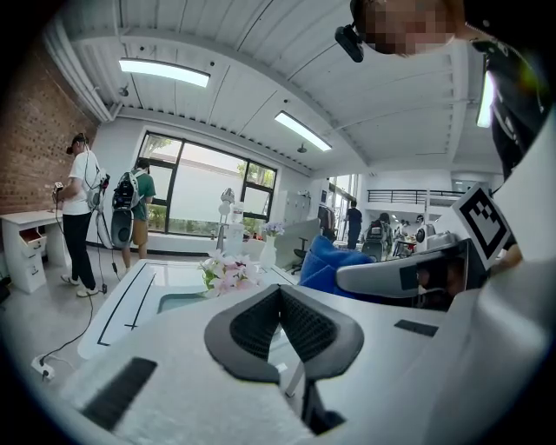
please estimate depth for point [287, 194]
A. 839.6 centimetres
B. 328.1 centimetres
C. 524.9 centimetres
B. 328.1 centimetres
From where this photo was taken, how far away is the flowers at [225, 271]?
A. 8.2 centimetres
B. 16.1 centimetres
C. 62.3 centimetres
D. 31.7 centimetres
D. 31.7 centimetres
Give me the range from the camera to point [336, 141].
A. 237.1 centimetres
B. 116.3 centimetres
A. 237.1 centimetres
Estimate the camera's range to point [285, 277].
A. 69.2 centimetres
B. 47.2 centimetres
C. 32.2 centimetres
A. 69.2 centimetres
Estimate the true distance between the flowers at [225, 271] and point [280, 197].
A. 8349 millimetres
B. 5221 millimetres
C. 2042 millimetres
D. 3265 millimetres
D. 3265 millimetres
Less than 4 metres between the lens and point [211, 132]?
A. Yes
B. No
A. Yes
